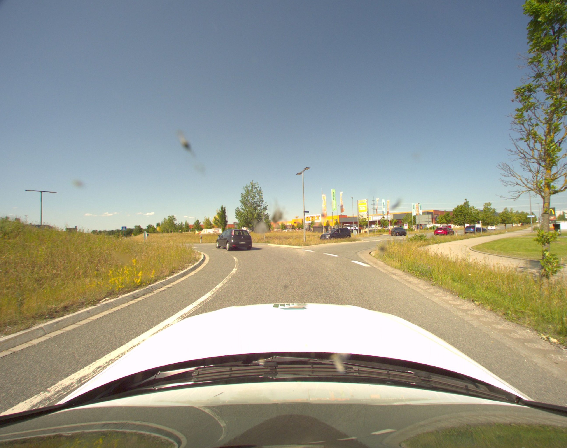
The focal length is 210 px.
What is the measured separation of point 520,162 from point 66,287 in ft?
31.5

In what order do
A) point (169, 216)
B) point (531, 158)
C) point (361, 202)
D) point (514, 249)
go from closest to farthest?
1. point (531, 158)
2. point (514, 249)
3. point (361, 202)
4. point (169, 216)

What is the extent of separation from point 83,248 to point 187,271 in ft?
12.7

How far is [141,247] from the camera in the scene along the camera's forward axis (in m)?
10.1

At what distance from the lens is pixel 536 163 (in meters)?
4.17

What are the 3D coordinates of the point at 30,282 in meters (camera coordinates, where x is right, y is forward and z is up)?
(-5.97, 4.92, -1.36)

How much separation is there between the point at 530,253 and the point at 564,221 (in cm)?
5265

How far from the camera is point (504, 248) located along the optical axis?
12.1m

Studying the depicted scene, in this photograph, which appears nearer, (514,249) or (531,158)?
(531,158)

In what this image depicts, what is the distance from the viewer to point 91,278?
16.3 feet

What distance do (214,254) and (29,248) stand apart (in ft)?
21.8

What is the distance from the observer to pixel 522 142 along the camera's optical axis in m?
4.46

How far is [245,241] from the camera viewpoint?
46.0 feet

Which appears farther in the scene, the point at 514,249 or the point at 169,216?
the point at 169,216

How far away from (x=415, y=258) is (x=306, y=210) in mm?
13172

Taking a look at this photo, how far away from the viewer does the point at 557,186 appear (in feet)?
13.0

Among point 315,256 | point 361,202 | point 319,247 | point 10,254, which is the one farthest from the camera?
point 361,202

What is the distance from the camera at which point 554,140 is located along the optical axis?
160 inches

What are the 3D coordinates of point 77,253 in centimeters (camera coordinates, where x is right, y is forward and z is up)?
(-706, 713, -103)

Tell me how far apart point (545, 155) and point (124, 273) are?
998 cm

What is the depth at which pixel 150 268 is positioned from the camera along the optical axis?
6498mm

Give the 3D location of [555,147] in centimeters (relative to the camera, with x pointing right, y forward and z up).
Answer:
(532, 420, 147)

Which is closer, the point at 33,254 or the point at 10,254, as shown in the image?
the point at 10,254
